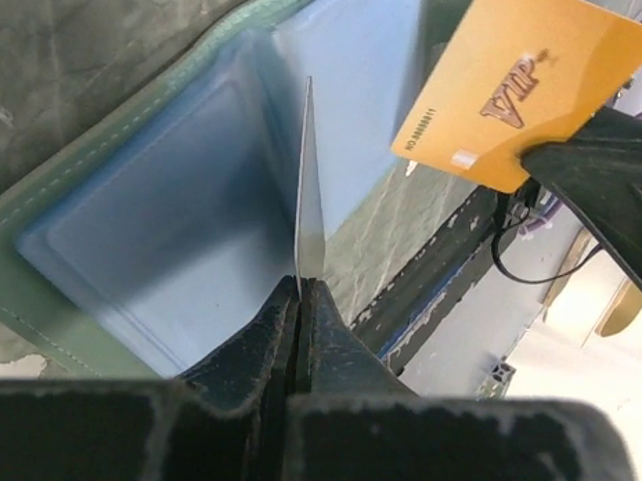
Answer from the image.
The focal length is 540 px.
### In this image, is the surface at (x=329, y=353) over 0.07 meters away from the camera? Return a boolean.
true

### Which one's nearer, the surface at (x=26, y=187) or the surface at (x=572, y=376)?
the surface at (x=26, y=187)

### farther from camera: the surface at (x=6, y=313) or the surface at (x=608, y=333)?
the surface at (x=608, y=333)

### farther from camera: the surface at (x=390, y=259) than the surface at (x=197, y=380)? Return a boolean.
true

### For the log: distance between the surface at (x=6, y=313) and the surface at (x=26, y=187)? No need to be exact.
0.03 meters

